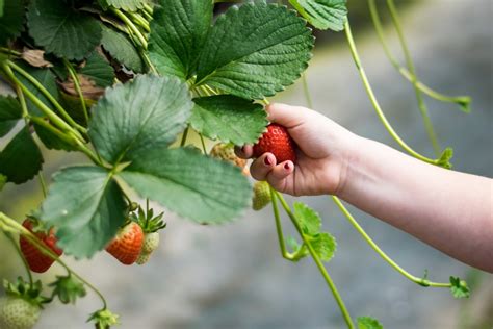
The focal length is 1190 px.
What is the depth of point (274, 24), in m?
0.837
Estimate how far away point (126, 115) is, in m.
0.752
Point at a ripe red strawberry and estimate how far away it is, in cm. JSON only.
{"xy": [36, 253], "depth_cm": 86.1}
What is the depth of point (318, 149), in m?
1.005
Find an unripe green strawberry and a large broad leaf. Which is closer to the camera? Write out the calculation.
Unripe green strawberry: at (227, 154), depth ≈ 95.4 cm
Large broad leaf: at (189, 184), depth ≈ 72.1 cm
Depths: 72.1 < 95.4
Answer: large broad leaf
